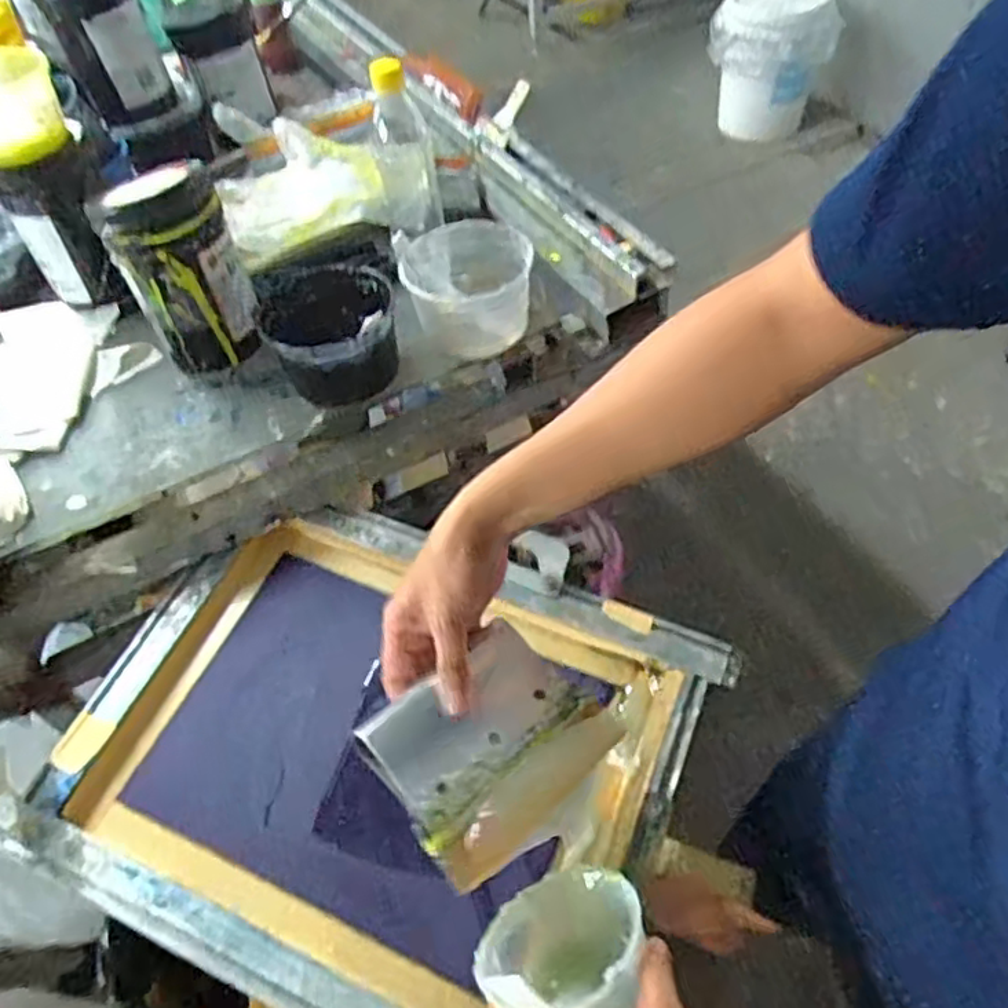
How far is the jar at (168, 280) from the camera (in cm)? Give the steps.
Opposite edges: (143, 173), (223, 371)
True span ~ 21.6 cm
Span in pixels = sqrt((223 - 143)**2 + (371 - 173)**2) = 214 px
Focal length ~ 780 px
Distance from the camera = focal length * true span / span in pixels = 780 * 21.6 / 214 = 78.7 cm
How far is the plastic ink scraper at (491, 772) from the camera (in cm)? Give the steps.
Opposite edges: (432, 862), (619, 715)
True span ~ 16.1 cm
Span in pixels = sqrt((619 - 432)**2 + (862 - 715)**2) = 238 px
Distance from the camera = focal length * true span / span in pixels = 780 * 16.1 / 238 = 52.8 cm
